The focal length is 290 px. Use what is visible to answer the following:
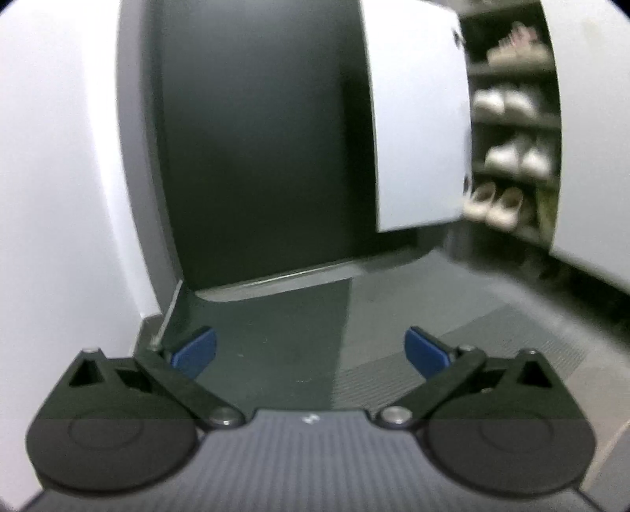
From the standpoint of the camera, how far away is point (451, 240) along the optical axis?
1004 mm

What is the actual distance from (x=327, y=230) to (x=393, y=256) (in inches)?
10.87

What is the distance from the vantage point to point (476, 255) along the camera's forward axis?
105.0 cm

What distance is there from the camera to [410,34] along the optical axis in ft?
2.194

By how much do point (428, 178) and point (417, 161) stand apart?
70 millimetres

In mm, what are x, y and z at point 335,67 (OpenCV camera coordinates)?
(74, -664, 836)

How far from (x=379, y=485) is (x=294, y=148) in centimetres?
96.0

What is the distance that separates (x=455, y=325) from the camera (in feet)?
2.267

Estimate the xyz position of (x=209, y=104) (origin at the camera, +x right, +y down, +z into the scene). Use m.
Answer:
(-0.324, -0.496, 0.782)

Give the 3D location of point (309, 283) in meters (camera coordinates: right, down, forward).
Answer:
(-0.012, 0.065, 0.938)

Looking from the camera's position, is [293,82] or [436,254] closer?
[293,82]

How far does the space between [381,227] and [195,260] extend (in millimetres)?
618

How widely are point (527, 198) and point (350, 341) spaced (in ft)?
2.366

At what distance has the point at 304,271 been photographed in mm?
1013

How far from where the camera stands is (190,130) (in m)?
0.795

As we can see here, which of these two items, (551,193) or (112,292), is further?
(551,193)

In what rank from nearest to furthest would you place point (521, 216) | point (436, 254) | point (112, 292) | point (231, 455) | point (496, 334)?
1. point (231, 455)
2. point (112, 292)
3. point (496, 334)
4. point (521, 216)
5. point (436, 254)

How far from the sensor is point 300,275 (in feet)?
3.247

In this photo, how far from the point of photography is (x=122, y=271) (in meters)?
0.612

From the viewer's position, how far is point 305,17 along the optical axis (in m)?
0.744

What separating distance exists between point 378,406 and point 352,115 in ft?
2.880

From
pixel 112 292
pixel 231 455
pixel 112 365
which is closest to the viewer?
pixel 231 455
